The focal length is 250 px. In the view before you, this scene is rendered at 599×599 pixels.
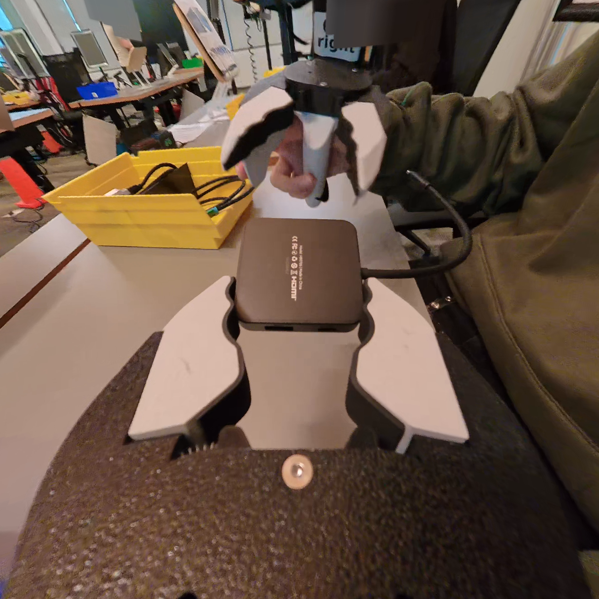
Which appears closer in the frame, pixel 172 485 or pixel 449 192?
pixel 172 485

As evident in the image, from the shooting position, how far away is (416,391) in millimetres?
69

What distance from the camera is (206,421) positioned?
0.207ft

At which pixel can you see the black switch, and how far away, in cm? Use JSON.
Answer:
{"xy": [298, 272], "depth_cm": 12.2}

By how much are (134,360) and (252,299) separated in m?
0.05

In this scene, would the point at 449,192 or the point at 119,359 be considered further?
the point at 449,192

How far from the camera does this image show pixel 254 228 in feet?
0.43

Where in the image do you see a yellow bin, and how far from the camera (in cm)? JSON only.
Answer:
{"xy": [146, 217], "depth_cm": 39.9}

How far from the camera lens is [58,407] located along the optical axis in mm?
264

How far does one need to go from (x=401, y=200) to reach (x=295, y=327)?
0.33 m

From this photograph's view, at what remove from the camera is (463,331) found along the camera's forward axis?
295 millimetres

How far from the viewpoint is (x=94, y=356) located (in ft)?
1.00

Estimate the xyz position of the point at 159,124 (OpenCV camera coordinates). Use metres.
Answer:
(-2.389, -2.996, 4.290)

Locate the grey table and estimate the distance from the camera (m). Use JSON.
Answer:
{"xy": [97, 308], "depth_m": 0.364}

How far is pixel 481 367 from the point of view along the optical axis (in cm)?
26.4

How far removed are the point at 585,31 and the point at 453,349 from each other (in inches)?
155.44

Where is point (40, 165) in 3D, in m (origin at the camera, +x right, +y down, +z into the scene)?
(-3.802, -1.966, 3.688)

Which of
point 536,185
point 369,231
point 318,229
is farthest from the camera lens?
point 369,231

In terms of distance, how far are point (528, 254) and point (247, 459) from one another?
1.035 feet

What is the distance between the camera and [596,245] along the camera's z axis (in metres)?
0.20

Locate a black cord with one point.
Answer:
[467, 236]
